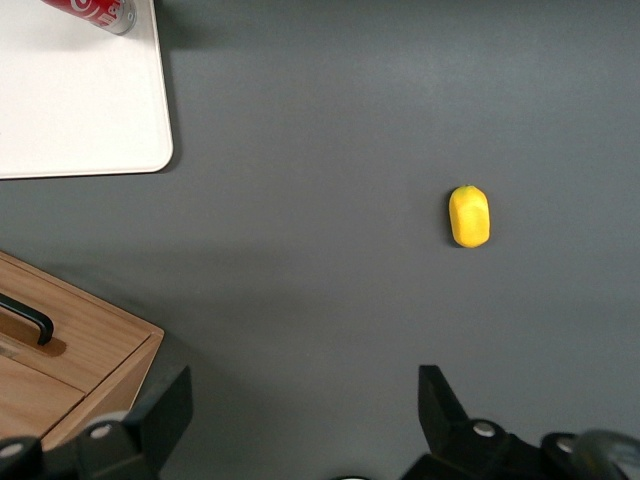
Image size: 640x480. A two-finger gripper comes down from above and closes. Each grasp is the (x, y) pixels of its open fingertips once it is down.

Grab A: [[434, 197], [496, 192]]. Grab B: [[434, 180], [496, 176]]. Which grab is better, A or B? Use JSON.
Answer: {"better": "A", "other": "slips"}

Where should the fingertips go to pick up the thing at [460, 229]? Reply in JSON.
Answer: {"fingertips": [[438, 201], [490, 236]]}

